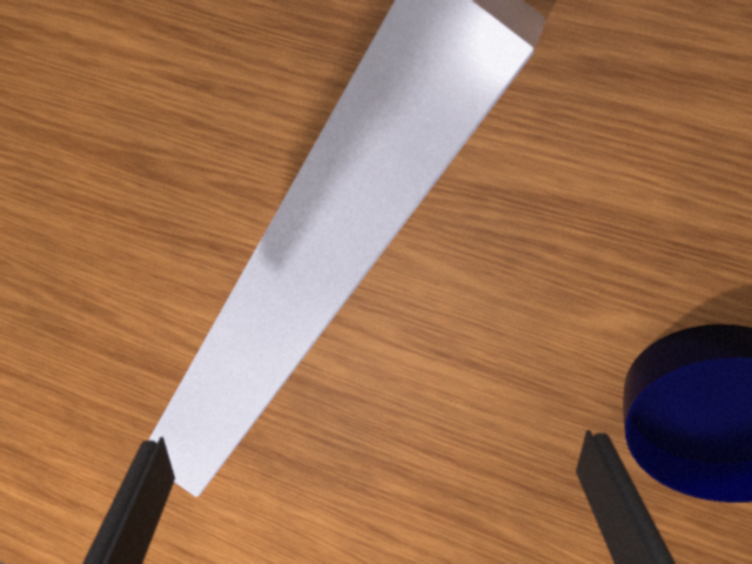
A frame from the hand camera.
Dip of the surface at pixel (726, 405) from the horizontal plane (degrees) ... 0
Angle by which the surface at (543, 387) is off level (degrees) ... 0
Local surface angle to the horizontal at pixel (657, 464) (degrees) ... 87
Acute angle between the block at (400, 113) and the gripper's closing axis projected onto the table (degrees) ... 57
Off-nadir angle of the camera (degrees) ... 33
